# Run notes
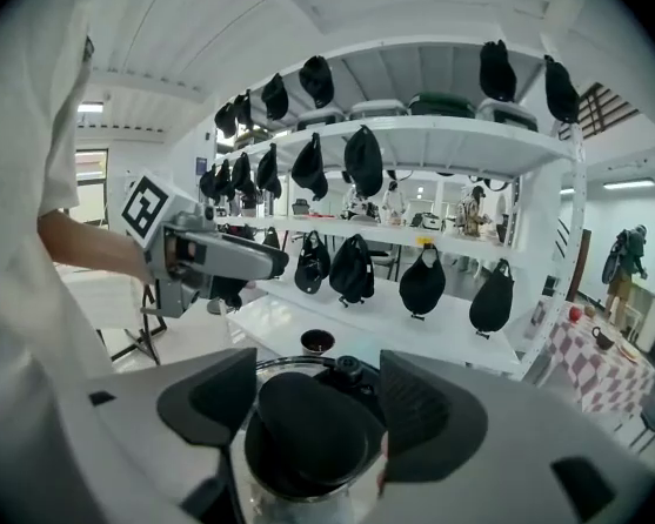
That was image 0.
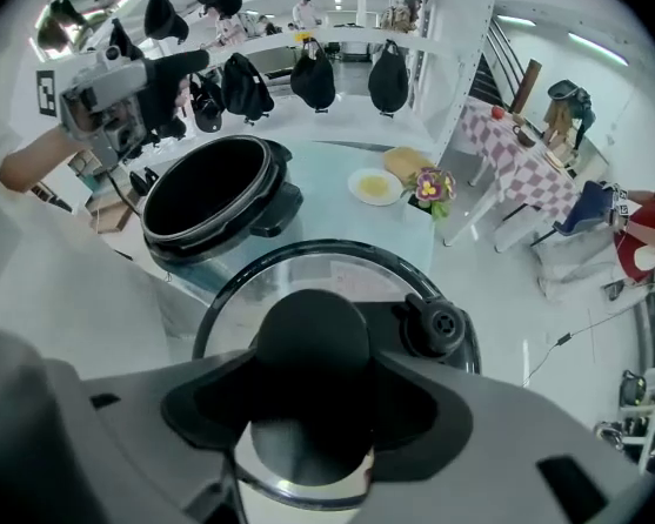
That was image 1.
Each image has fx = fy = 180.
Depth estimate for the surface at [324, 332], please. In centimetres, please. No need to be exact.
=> 9
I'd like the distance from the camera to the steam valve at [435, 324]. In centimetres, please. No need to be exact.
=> 11
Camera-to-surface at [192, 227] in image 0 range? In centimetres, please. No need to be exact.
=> 17
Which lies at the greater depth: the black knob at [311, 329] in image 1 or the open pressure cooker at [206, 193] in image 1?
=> open pressure cooker
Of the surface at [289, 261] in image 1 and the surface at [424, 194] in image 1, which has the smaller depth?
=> surface at [289, 261] in image 1
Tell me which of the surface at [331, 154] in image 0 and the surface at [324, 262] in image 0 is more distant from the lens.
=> surface at [331, 154] in image 0
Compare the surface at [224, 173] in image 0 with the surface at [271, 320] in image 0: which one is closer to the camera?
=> surface at [224, 173] in image 0
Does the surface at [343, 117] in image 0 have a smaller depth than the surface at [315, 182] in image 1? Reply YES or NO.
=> NO
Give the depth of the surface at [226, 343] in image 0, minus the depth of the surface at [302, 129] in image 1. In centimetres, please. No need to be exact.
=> 58
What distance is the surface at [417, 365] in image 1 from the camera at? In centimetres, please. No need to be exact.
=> 8
